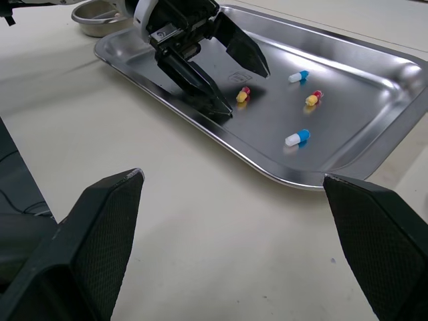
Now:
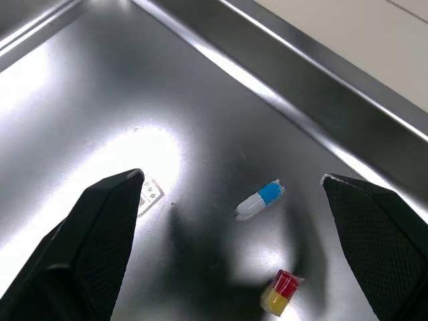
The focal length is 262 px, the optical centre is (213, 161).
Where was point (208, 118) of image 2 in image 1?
[274, 59]
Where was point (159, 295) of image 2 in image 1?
[259, 101]
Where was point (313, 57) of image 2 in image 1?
[322, 32]
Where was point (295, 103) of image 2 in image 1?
[315, 54]
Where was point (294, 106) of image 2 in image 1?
[315, 55]
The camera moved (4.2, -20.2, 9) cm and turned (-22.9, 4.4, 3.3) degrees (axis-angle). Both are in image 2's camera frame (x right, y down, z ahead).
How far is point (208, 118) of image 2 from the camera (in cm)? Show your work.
Match in image 1: (274, 59)
Lens distortion: small
Without the rotation = (274, 59) rotated by (22.9, -4.4, -3.3) degrees = (257, -94)
Disparity in y = -94 - 118 = -212 px
Pixels from centre = -94 - 161 = -255 px
Depth = (focal length · move down - pixels from centre · move ahead) / disparity = (262 · (-20.2) - (-255) · 9) / (-212) = (-5292.4 - (-2295)) / (-212) = -2997.4 / (-212) = 14.1 cm
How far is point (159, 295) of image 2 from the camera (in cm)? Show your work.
Match in image 1: (259, 101)
Lens distortion: small
Without the rotation = (259, 101) rotated by (22.9, -4.4, -3.3) degrees = (238, -29)
Disparity in y = -29 - 295 = -324 px
Pixels from centre = -29 - 161 = -190 px
Depth = (focal length · move down - pixels from centre · move ahead) / disparity = (262 · (-20.2) - (-190) · 9) / (-324) = (-5292.4 - (-1710)) / (-324) = -3582.4 / (-324) = 11.1 cm
